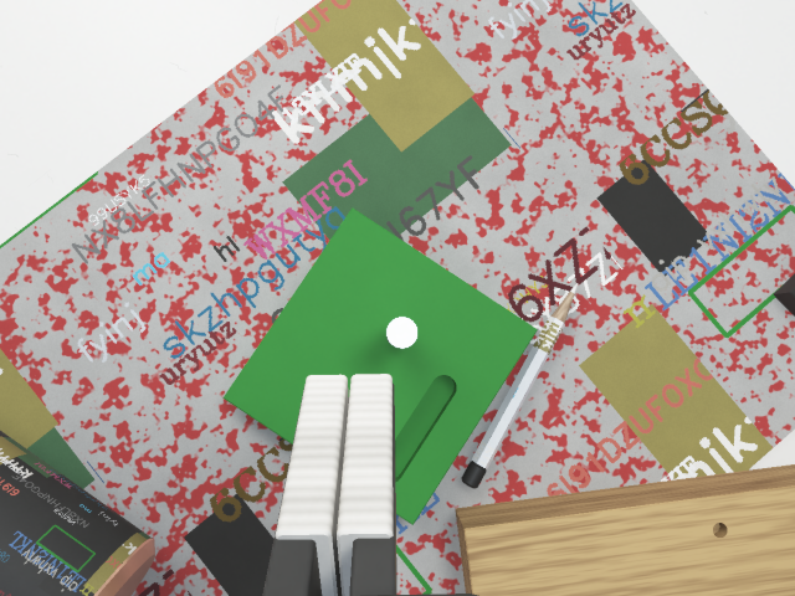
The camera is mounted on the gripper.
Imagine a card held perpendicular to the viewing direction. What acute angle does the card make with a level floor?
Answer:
5°.
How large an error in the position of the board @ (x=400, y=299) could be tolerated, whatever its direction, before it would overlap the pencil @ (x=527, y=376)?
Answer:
0.5 cm.
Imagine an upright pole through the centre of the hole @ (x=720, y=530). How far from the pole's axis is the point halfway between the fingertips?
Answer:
15.2 cm.
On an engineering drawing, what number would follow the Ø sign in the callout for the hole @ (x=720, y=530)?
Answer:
0.6 cm.
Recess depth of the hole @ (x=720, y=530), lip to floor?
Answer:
0.6 cm.
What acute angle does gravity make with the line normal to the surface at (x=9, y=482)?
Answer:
65°.
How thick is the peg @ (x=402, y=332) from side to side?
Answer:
1.0 cm.
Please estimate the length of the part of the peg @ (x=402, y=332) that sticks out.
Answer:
5.0 cm.
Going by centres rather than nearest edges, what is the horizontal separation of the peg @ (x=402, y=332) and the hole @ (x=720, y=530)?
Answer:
14.9 cm.
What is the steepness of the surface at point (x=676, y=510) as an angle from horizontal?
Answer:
0°.
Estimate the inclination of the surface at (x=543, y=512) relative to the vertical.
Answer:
1°.
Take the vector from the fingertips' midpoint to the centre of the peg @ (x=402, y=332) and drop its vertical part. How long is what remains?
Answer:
2.4 cm.
